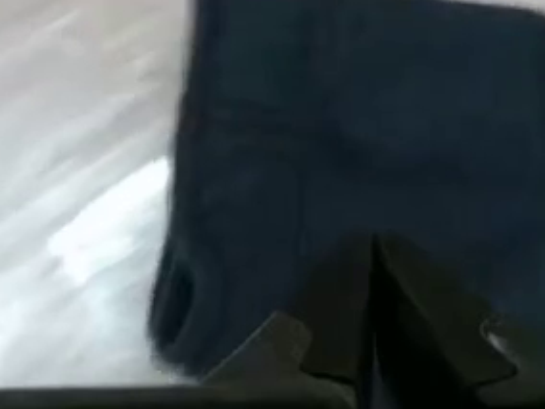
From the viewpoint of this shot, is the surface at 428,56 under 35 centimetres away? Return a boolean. True
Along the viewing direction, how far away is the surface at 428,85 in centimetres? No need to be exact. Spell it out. Twenty centimetres
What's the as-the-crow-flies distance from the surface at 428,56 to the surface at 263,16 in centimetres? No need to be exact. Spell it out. Six centimetres
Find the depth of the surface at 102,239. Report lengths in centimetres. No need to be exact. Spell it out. Nineteen centimetres
